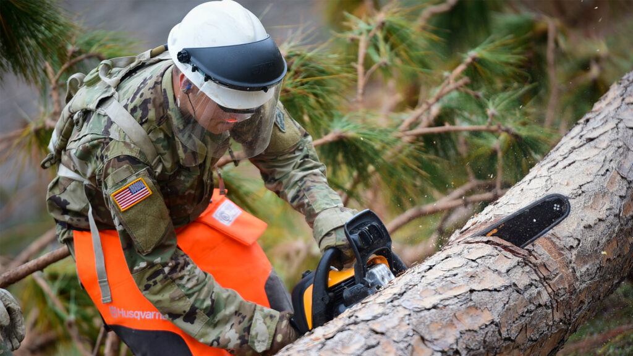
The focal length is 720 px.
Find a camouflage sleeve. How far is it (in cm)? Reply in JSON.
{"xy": [175, 267], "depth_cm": 168.5}
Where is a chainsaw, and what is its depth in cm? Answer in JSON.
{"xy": [387, 266], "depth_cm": 167.3}
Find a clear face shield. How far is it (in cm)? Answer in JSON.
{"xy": [232, 95], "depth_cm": 157.3}
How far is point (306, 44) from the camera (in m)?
2.47
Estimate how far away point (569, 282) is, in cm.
153.2
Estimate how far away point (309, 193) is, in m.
1.88
